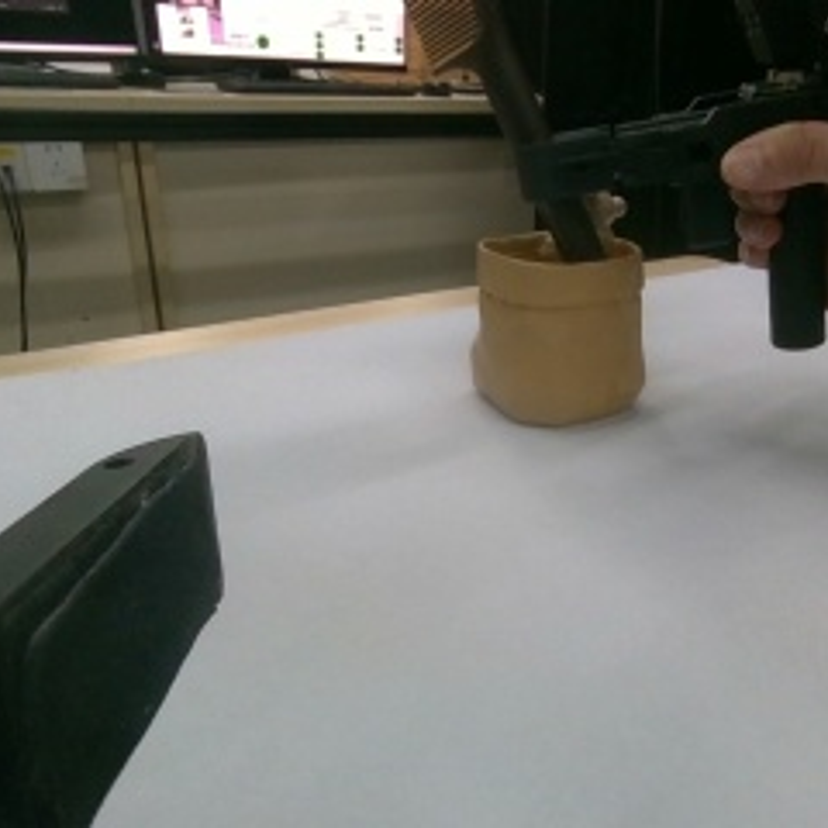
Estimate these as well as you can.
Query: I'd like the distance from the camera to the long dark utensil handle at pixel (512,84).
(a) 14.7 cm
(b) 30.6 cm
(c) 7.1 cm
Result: (b) 30.6 cm
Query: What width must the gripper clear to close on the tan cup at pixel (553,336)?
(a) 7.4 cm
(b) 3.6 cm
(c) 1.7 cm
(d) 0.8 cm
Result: (a) 7.4 cm
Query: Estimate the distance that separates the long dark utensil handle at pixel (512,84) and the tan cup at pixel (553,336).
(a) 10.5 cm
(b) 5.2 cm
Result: (a) 10.5 cm
